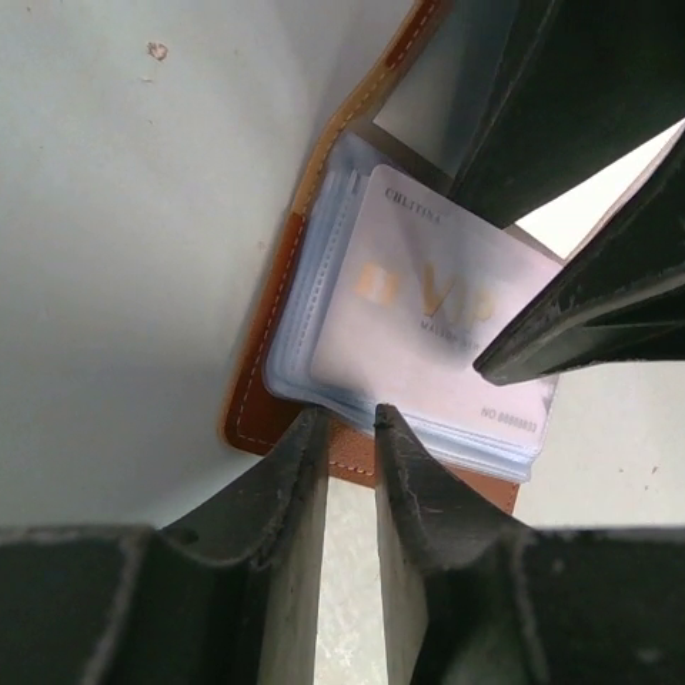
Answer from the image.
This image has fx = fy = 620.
What distance is the card holder located at [257, 414] from the robot's fingertips in inches? A rough figure will do.
1 in.
